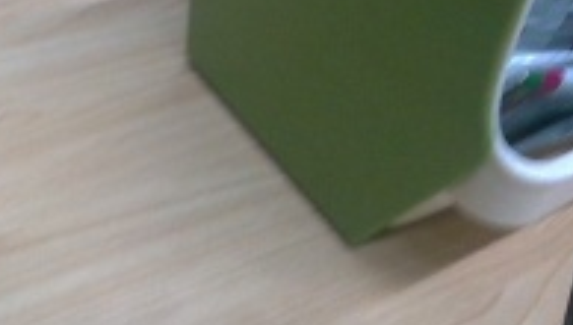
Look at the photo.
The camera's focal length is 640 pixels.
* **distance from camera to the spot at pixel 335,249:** 0.22 m.
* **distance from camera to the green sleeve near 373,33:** 0.18 m.
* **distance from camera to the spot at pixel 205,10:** 0.25 m.
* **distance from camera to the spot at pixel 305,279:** 0.21 m.
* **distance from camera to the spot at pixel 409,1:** 0.17 m.
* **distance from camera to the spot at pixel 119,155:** 0.23 m.
